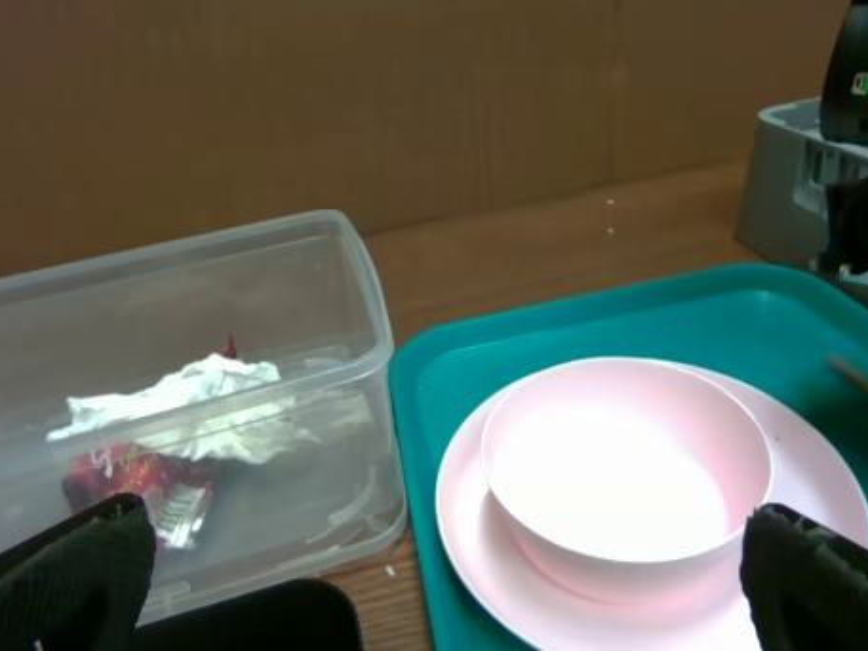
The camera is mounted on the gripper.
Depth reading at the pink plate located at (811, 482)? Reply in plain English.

It's about 0.279 m away.

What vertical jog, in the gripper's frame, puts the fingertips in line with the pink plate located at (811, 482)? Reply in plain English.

In gripper coordinates, the vertical correction needed to align with the pink plate located at (811, 482) is 0.121 m down.

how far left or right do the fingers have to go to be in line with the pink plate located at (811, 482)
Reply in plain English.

Should be 0.164 m right.

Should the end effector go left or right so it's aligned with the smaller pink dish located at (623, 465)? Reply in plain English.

Looks like right.

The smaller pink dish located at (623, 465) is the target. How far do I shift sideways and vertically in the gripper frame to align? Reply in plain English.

Move the gripper 0.086 m right and 0.133 m down.

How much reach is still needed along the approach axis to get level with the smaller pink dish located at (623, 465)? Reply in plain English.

0.172 m or so.

